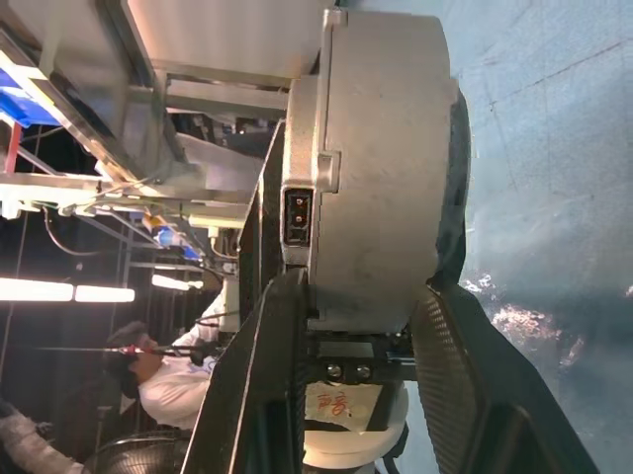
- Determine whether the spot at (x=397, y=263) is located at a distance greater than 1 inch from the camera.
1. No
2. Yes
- 2
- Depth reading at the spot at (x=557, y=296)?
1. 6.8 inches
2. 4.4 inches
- 1
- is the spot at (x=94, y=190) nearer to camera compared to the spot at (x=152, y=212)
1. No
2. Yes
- 2
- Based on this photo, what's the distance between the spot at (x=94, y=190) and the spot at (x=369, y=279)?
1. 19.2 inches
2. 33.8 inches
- 2
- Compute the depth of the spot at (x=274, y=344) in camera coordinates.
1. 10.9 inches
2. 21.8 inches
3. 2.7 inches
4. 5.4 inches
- 3
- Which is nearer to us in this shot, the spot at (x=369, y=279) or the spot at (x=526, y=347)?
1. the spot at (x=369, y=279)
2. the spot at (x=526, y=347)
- 1
